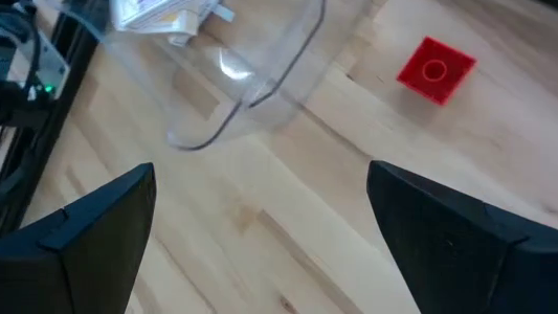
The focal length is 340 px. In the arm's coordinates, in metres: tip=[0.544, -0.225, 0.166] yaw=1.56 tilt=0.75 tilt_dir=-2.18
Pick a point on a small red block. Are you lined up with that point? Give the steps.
Small red block: pixel (438, 68)
Spot straight below the gripper: (392, 157)
Error right in the image ≈ 0.031 m
Error up in the image ≈ 0.056 m
Image right, in the arm's axes = (cos(yaw), sin(yaw)) = (cos(1.56), sin(1.56)) = (0.011, 1.000)
Image up, in the arm's axes = (-sin(yaw), cos(yaw)) = (-1.000, 0.011)
Move = error right · image right + error up · image up = 0.031 · (0.011, 1.000) + 0.056 · (-1.000, 0.011) = (-0.056, 0.032) m
Goal = tip + move = (0.544, -0.225) + (-0.056, 0.032) = (0.488, -0.193) m
Distance to move = √((-0.056)² + 0.032²) = 0.064 m
Lined up (within 0.02 m)? 0.064 ≥ 0.02, so no
